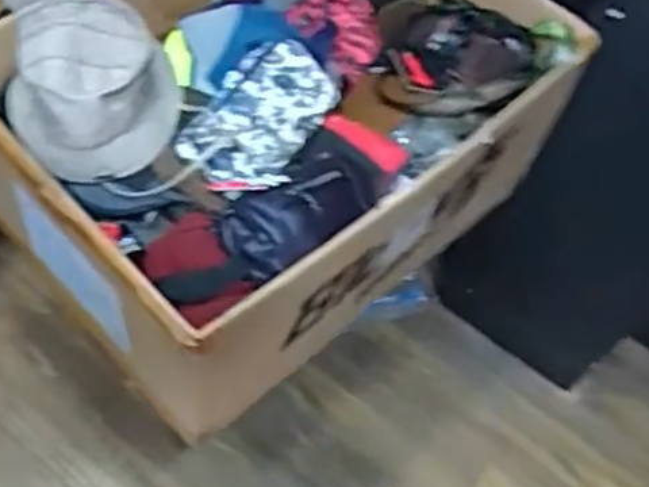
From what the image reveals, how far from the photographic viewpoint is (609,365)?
1.612 metres

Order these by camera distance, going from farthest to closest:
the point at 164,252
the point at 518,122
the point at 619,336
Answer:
the point at 619,336, the point at 518,122, the point at 164,252

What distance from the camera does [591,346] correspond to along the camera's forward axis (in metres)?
1.584

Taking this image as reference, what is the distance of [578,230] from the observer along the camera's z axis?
4.743 feet

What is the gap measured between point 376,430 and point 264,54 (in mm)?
870

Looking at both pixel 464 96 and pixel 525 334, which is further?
pixel 525 334

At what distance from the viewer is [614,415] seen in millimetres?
1649

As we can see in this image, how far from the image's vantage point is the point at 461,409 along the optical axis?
5.405 feet

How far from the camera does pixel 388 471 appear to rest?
1598 mm

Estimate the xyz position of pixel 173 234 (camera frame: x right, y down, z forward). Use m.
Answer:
(-0.178, -0.010, 0.958)

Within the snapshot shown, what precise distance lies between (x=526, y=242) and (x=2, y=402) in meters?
1.036

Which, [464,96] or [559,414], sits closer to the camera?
[464,96]

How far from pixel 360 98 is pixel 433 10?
0.574 feet

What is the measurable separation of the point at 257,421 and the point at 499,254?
555 millimetres

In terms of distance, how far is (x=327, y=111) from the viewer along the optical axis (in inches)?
41.94

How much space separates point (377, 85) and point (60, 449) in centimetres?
95.2

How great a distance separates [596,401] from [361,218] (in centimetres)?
95.4

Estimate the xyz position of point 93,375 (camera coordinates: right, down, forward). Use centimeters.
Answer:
(-44.1, 25.3, 154.6)

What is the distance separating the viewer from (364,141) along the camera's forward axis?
1116 mm

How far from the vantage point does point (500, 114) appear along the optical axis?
1.035 meters

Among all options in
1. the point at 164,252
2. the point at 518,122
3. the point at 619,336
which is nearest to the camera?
the point at 164,252

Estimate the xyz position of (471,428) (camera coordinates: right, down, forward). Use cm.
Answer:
(28.1, 35.7, 163.8)
